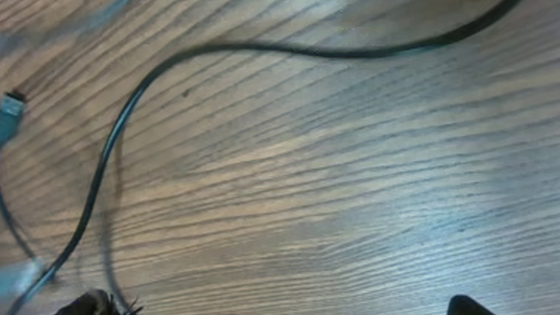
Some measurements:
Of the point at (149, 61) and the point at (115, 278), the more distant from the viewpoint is the point at (115, 278).
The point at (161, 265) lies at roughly 13.6 in from the camera.
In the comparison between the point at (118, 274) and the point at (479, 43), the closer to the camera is the point at (479, 43).
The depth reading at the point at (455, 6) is 8.4 in.
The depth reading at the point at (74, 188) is 13.2 in.
